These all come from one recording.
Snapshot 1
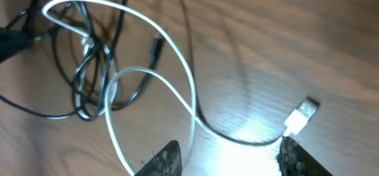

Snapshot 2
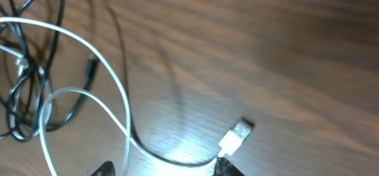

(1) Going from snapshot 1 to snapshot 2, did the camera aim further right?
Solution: Yes
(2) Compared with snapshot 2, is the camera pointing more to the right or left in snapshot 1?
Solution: Left
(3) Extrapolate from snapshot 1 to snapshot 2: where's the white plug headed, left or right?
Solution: Left
